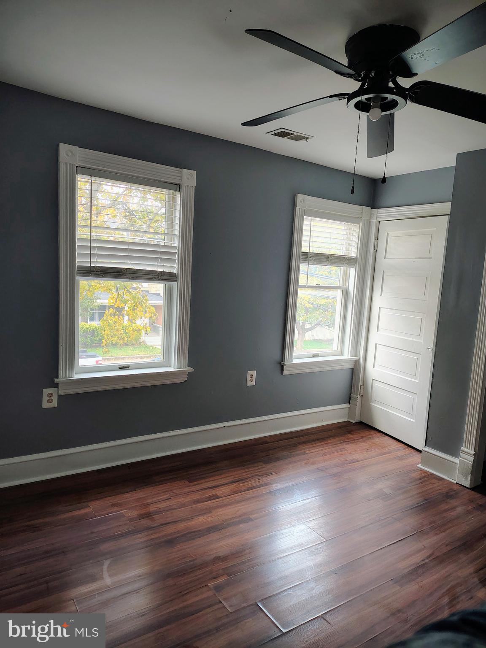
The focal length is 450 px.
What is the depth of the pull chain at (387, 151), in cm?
207.8
